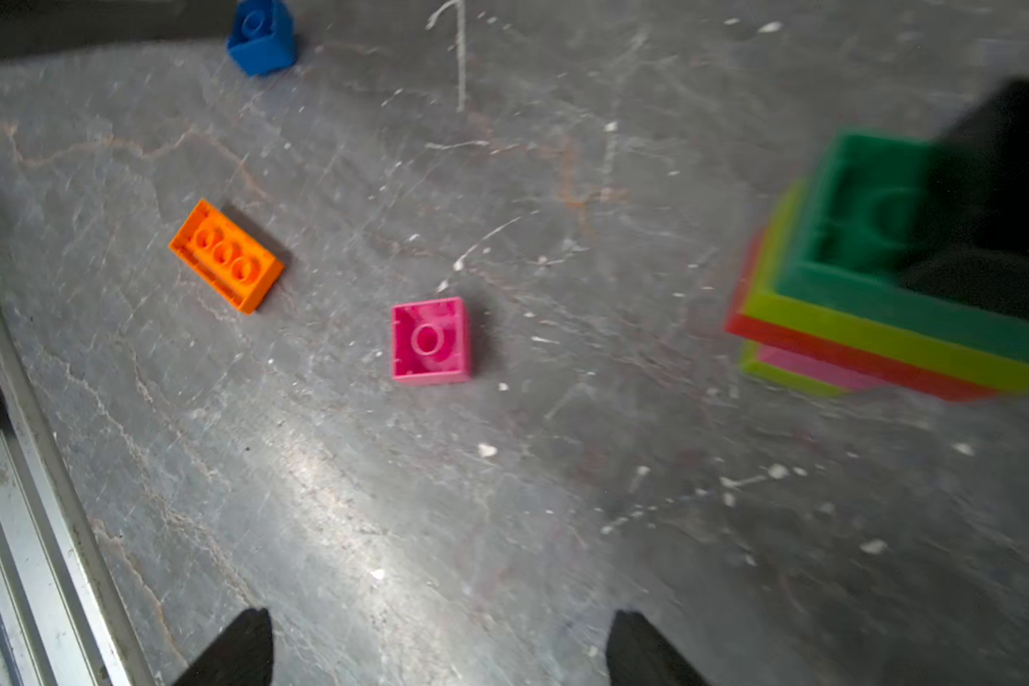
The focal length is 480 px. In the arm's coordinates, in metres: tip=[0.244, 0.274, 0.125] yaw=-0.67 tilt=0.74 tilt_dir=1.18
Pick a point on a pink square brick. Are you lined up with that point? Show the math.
Pink square brick: pixel (430, 341)
Going straight down, the gripper lands at: (516, 555)
Gap right in the picture ≈ -0.034 m
Gap up in the picture ≈ 0.084 m
Picture right, in the arm's axes = (cos(yaw), sin(yaw)) = (cos(-0.67), sin(-0.67)) = (0.784, -0.621)
Picture up, in the arm's axes = (-sin(yaw), cos(yaw)) = (0.621, 0.784)
Move = gap right × picture right + gap up × picture up = -0.034 × (0.784, -0.621) + 0.084 × (0.621, 0.784) = (0.026, 0.087) m
Target = tip + move = (0.244, 0.274) + (0.026, 0.087) = (0.270, 0.361) m
Distance to move = √(0.026² + 0.087²) = 0.091 m
Lined up (within 0.02 m)? 0.091 ≥ 0.02, so no
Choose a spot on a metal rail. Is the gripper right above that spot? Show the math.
Metal rail: pixel (32, 494)
Going straight down, the gripper lands at: (516, 555)
Gap right in the picture ≈ -0.275 m
Gap up in the picture ≈ 0.020 m
Picture right, in the arm's axes = (cos(yaw), sin(yaw)) = (cos(-0.67), sin(-0.67)) = (0.784, -0.621)
Picture up, in the arm's axes = (-sin(yaw), cos(yaw)) = (0.621, 0.784)
Move = gap right × picture right + gap up × picture up = -0.275 × (0.784, -0.621) + 0.020 × (0.621, 0.784) = (-0.203, 0.186) m
Target = tip + move = (0.244, 0.274) + (-0.203, 0.186) = (0.041, 0.460) m
Distance to move = √((-0.203)² + 0.186²) = 0.275 m
Lined up (within 0.02 m)? 0.275 ≥ 0.02, so no
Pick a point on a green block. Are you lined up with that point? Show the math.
Green block: pixel (882, 302)
Going straight down, the gripper lands at: (516, 555)
Gap right in the picture ≈ 0.092 m
Gap up in the picture ≈ 0.064 m
Picture right, in the arm's axes = (cos(yaw), sin(yaw)) = (cos(-0.67), sin(-0.67)) = (0.784, -0.621)
Picture up, in the arm's axes = (-sin(yaw), cos(yaw)) = (0.621, 0.784)
Move = gap right × picture right + gap up × picture up = 0.092 × (0.784, -0.621) + 0.064 × (0.621, 0.784) = (0.112, -0.007) m
Target = tip + move = (0.244, 0.274) + (0.112, -0.007) = (0.356, 0.267) m
Distance to move = √(0.112² + (-0.007)²) = 0.112 m
Lined up (within 0.02 m)? 0.112 ≥ 0.02, so no
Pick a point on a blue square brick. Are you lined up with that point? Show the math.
Blue square brick: pixel (263, 35)
Going straight down, the gripper lands at: (516, 555)
Gap right in the picture ≈ -0.131 m
Gap up in the picture ≈ 0.254 m
Picture right, in the arm's axes = (cos(yaw), sin(yaw)) = (cos(-0.67), sin(-0.67)) = (0.784, -0.621)
Picture up, in the arm's axes = (-sin(yaw), cos(yaw)) = (0.621, 0.784)
Move = gap right × picture right + gap up × picture up = -0.131 × (0.784, -0.621) + 0.254 × (0.621, 0.784) = (0.055, 0.280) m
Target = tip + move = (0.244, 0.274) + (0.055, 0.280) = (0.299, 0.554) m
Distance to move = √(0.055² + 0.280²) = 0.285 m
Lined up (within 0.02 m)? 0.285 ≥ 0.02, so no
